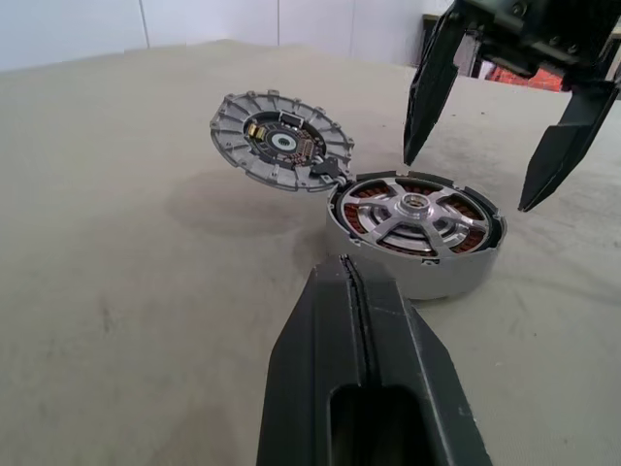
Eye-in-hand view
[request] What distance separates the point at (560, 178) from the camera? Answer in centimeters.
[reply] 20.3 centimeters
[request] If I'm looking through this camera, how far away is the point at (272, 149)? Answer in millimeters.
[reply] 221 millimeters
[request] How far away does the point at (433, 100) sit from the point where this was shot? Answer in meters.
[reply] 0.197 meters
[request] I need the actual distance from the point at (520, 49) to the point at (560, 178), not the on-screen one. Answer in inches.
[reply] 2.8 inches
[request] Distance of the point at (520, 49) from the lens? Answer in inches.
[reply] 7.6 inches
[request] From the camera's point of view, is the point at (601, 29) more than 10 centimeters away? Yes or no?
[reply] Yes
